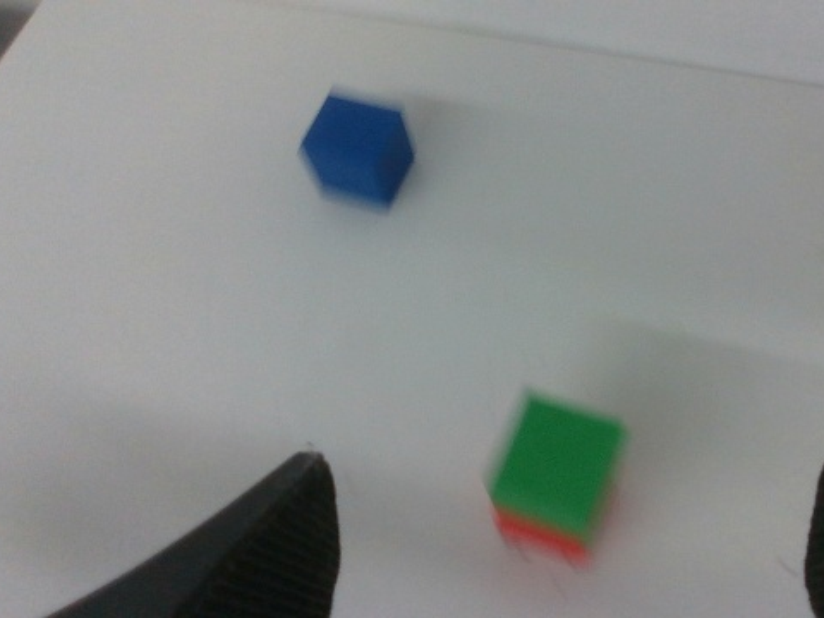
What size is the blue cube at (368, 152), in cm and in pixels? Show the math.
Actual size: about 6.8 cm
Opposite edges: (306, 134), (408, 164)
Apparent size = sqrt((408 - 306)^2 + (164 - 134)^2) = 106 px
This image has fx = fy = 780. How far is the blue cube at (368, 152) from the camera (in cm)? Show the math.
Depth = focal length * actual size / apparent size = 780 * 6.8 / 106 = 50.0 cm
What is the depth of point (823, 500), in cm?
11.3
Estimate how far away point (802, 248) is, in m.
0.50
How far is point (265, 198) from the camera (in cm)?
52.3
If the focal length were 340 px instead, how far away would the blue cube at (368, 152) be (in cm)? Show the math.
Depth = focal length * actual size / apparent size = 340 * 6.8 / 106 = 21.8 cm
